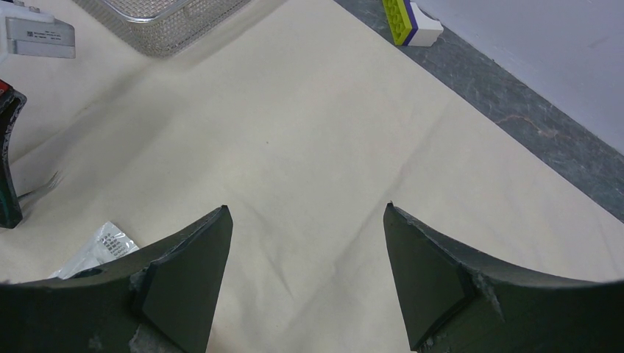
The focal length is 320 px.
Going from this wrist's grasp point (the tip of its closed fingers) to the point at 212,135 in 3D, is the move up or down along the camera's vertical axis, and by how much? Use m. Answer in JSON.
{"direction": "up", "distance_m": 0.061}

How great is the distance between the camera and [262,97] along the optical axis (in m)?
0.37

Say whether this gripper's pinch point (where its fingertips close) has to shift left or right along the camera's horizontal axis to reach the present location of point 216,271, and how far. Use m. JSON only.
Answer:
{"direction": "left", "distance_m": 0.035}

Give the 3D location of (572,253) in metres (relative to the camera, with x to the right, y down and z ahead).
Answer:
(0.316, 0.091, 0.379)

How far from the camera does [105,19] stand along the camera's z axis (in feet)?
1.15

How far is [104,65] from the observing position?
0.34 m

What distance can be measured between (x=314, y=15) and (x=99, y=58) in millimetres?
267

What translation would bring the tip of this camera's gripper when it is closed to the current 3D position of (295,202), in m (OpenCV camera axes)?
(-0.014, 0.009, 0.180)

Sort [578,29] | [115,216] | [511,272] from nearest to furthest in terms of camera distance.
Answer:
1. [511,272]
2. [115,216]
3. [578,29]

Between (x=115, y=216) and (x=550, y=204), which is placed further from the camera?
(x=550, y=204)

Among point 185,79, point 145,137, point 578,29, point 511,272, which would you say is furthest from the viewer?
point 578,29

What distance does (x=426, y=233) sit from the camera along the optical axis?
106mm

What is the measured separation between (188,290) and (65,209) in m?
0.26

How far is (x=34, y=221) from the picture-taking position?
0.28 meters

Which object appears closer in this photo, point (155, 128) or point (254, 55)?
point (155, 128)

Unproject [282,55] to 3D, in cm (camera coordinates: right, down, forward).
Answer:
(-3.4, -15.2, 39.5)

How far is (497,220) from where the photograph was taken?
37.3 centimetres

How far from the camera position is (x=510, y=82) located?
1.523 ft

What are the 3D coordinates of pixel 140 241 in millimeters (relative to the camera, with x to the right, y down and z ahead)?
(-154, 58, 286)

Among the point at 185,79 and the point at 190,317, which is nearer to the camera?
the point at 190,317

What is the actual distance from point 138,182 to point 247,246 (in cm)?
12.2

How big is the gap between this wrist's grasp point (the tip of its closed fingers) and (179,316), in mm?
73

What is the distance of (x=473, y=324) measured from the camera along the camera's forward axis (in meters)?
0.07

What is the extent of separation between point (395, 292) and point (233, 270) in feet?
0.53

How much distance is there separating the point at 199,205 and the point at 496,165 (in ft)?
1.18

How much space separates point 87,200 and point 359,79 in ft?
1.07

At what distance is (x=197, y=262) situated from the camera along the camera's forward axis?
4.09 inches
